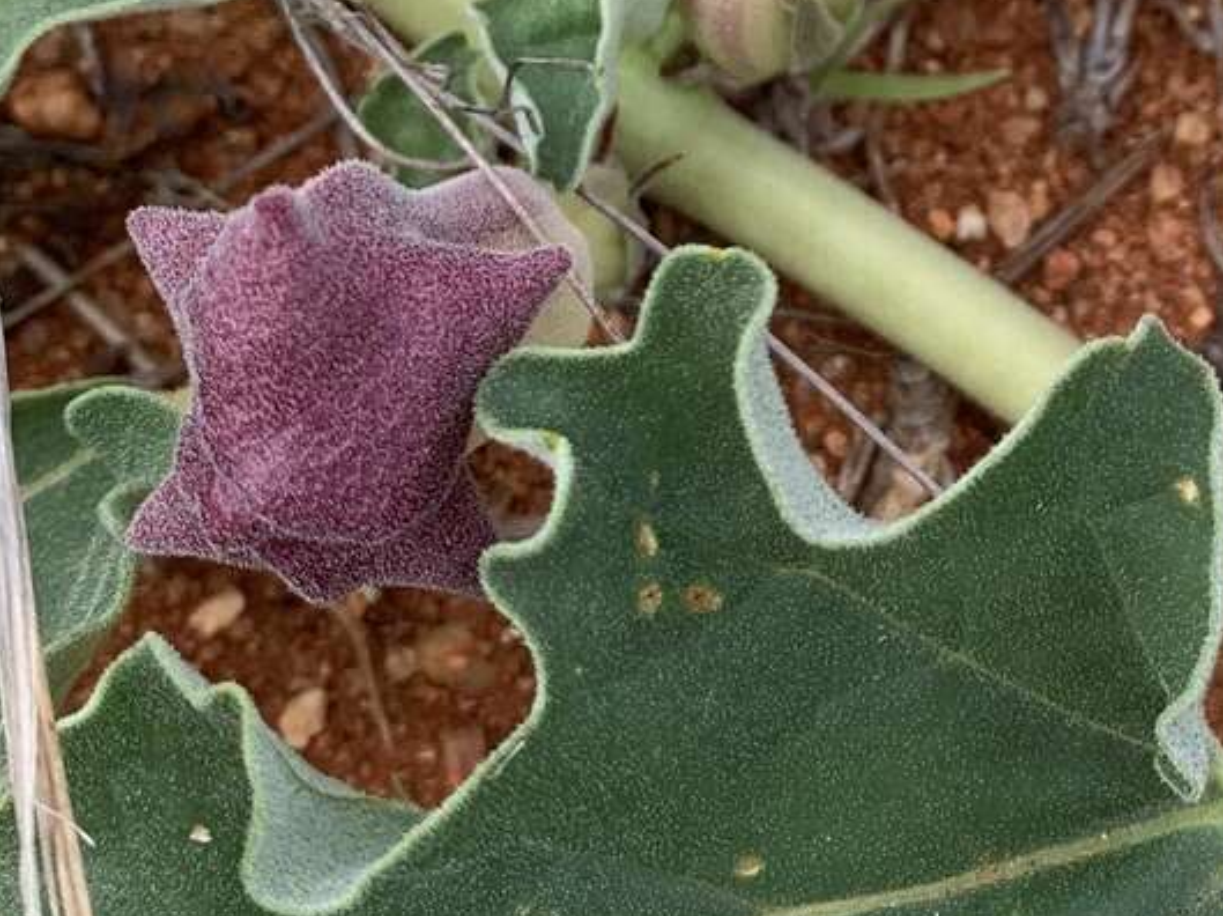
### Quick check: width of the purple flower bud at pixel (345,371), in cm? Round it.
2 cm

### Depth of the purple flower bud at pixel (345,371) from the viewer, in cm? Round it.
30 cm

